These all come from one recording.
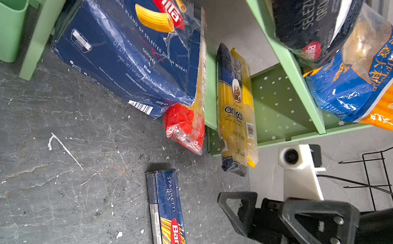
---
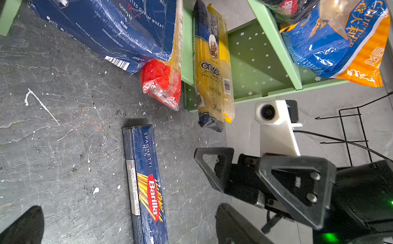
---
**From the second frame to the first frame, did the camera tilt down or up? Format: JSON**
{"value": "up"}

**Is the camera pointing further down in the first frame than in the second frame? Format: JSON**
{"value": "no"}

